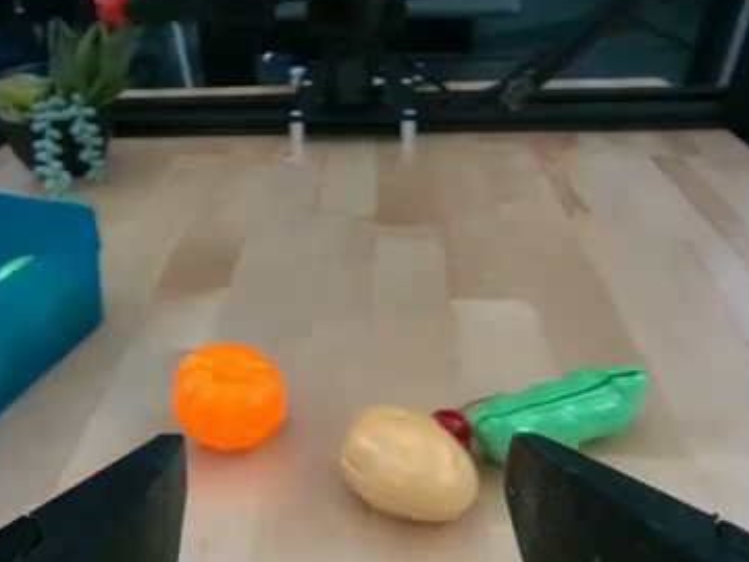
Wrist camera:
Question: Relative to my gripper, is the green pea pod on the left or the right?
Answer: right

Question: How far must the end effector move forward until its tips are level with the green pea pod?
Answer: 16.5 cm

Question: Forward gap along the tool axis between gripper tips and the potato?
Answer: 13.3 cm

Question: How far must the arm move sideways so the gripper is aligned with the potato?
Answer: 3.6 cm right

